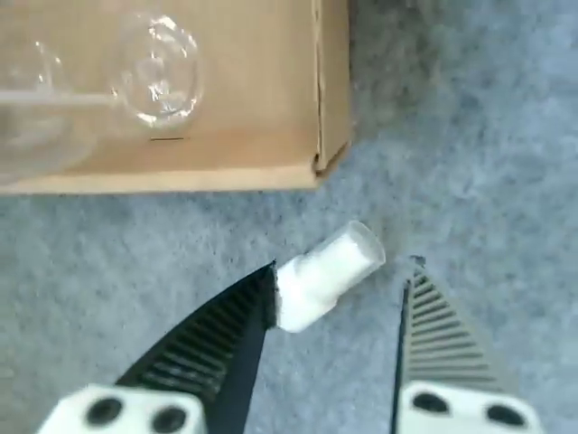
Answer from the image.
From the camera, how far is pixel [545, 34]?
The estimated depth of pixel [545, 34] from the camera is 106 mm.

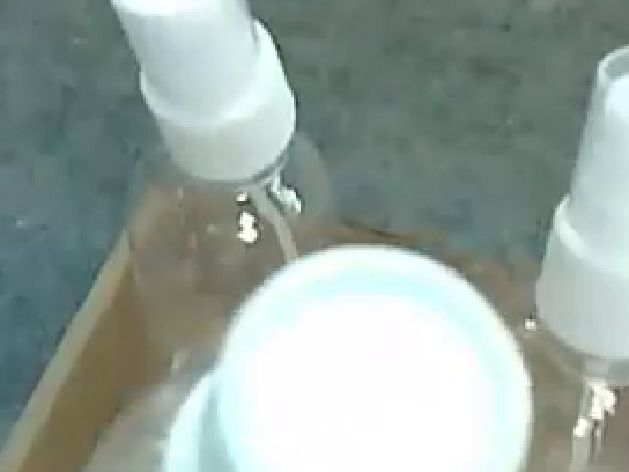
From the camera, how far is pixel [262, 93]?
The estimated depth of pixel [262, 93] from the camera is 163 mm.

